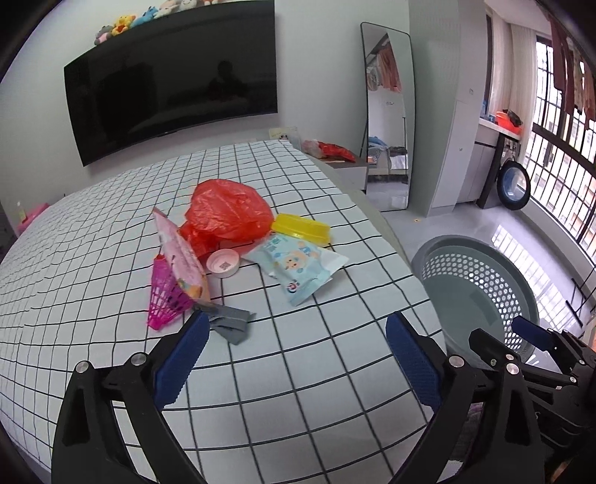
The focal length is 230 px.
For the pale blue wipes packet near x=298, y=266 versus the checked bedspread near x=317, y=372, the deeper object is the pale blue wipes packet.
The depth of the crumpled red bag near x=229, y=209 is 23.3 centimeters.
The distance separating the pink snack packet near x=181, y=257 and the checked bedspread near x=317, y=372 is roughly 16.4 centimeters.
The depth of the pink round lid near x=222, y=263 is 26.6 centimeters.
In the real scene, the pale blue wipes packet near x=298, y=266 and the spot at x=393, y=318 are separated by 13.2 centimeters, point to point.
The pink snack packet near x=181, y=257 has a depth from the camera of 20.1 centimeters.
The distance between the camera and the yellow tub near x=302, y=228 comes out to 24.9 centimeters.
